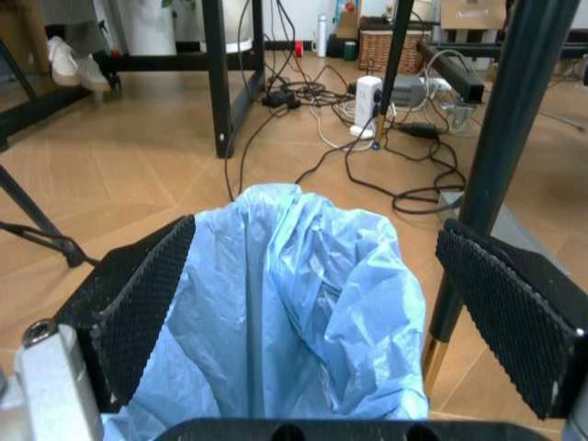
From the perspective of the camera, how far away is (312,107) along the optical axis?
141.0 centimetres

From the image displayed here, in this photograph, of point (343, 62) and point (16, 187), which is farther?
point (343, 62)

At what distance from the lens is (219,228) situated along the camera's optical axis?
0.294m

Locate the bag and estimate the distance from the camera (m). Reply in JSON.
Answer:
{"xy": [303, 302], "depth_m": 0.287}

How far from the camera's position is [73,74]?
50.18 inches

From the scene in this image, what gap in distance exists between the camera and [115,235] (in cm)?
72.4

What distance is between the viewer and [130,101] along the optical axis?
153.2 cm

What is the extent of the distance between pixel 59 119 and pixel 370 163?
4.545 ft

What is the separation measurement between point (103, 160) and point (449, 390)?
3.735 feet

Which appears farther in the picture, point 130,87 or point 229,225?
point 130,87

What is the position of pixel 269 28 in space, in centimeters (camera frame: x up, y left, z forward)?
(119.7, 19.4, 242.7)

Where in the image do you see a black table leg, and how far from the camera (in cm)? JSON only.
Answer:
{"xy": [496, 155], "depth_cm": 29.7}

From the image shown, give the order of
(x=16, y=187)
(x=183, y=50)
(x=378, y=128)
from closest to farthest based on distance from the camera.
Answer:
(x=16, y=187), (x=378, y=128), (x=183, y=50)

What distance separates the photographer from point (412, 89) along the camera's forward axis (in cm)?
136.9

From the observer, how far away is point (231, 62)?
1.573 meters

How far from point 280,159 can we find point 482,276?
0.946 meters

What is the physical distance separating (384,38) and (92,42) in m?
1.603

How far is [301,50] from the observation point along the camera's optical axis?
2272 millimetres

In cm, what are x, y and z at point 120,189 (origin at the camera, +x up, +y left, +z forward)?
(7.6, 51.9, 88.7)
